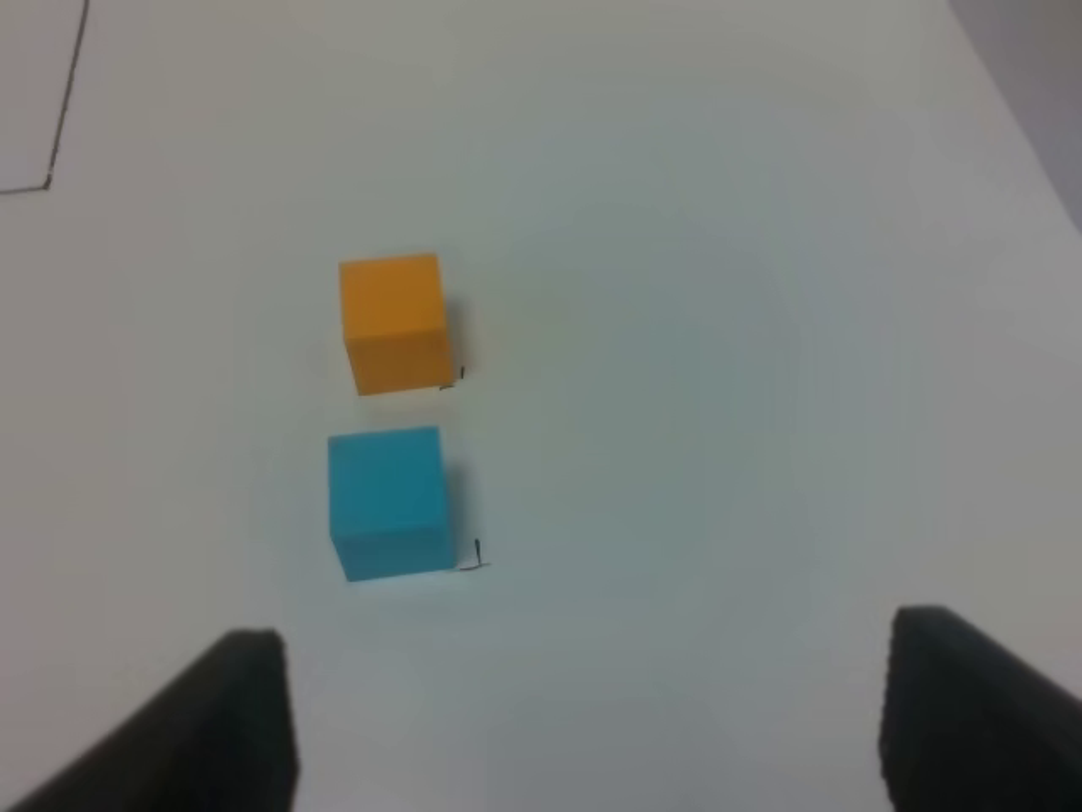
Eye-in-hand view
**Width across the blue cube near (389, 489), please. (in cm)**
4.0 cm

**Would you say the orange matte cube near (393, 296) is wider than 5 cm? Return a boolean.**
false

**How far into the scene is the blue cube near (389, 489), counting from the camera, in cm?**
36.3 cm

**Determine the distance from the blue cube near (389, 489) to the orange matte cube near (393, 296). (in cm)**
8.8 cm

